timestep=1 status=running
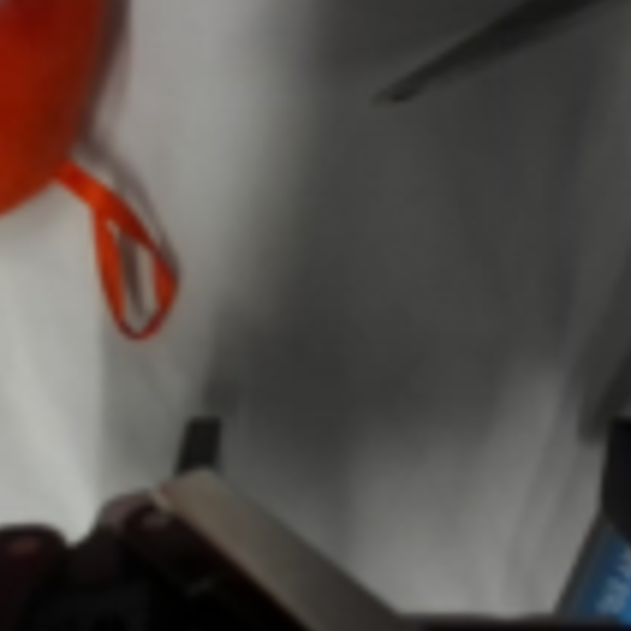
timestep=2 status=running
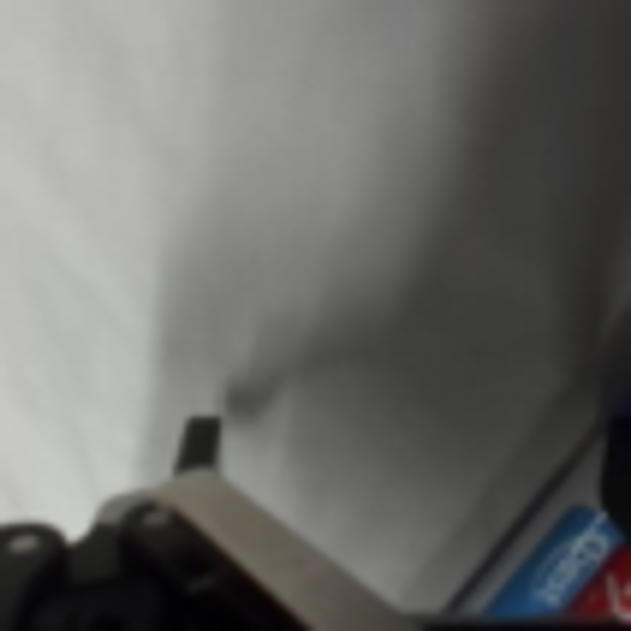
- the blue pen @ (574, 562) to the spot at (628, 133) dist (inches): 3.5
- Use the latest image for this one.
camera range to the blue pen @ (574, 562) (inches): 6.1
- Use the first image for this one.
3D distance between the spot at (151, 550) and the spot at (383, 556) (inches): 4.0
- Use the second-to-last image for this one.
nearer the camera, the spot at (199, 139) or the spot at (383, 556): spot at (199, 139)
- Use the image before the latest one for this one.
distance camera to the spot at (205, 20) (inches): 5.8
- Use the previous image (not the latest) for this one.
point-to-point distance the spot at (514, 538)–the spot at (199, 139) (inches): 4.9
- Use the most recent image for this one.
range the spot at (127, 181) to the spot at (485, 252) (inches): 3.1
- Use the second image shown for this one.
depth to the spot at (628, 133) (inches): 5.8
